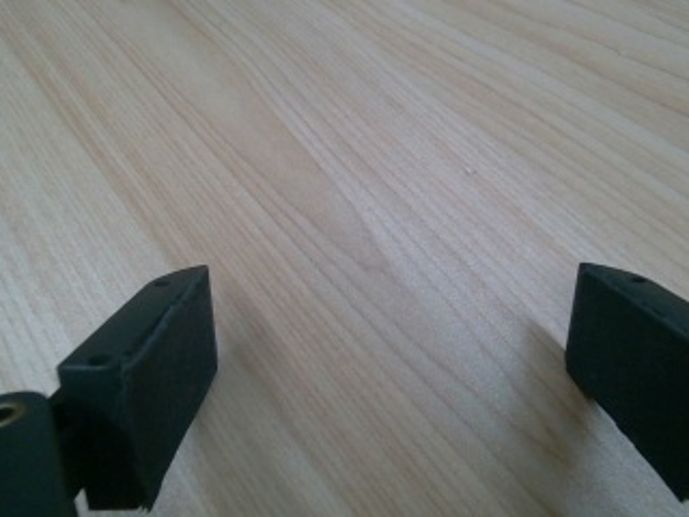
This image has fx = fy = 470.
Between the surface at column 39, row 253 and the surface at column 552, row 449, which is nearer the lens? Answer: Measured from the camera, the closer of the surface at column 552, row 449 and the surface at column 39, row 253 is the surface at column 552, row 449.
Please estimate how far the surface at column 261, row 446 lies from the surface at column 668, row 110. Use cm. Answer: Measured point to point, the surface at column 261, row 446 and the surface at column 668, row 110 are 14.5 centimeters apart.
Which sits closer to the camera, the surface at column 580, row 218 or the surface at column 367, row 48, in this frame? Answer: Of the surface at column 367, row 48 and the surface at column 580, row 218, the one nearer the lens is the surface at column 580, row 218.
